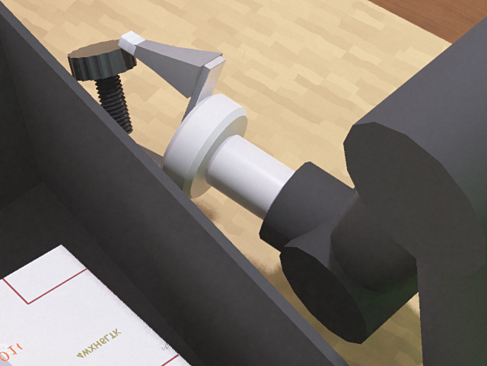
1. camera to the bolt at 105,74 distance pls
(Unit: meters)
0.836
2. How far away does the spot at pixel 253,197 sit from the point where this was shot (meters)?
0.813
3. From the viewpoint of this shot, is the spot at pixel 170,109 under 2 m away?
yes
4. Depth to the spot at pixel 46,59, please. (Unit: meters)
0.748
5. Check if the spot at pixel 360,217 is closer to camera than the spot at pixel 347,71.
yes
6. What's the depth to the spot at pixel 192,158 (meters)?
0.804
